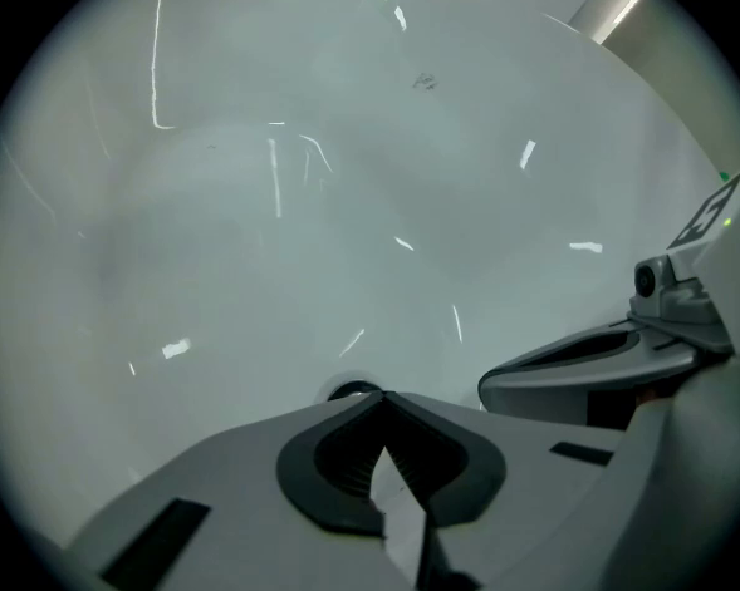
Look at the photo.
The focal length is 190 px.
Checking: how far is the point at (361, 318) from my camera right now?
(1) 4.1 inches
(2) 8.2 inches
2

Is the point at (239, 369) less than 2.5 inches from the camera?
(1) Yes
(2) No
2

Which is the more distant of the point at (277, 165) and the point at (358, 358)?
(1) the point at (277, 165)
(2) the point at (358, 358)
1

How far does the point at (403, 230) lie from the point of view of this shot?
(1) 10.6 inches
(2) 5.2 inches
1

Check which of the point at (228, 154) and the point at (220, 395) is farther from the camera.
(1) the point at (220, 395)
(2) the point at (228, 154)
2

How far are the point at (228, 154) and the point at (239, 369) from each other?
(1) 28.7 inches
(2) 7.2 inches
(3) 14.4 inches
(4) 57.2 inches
3

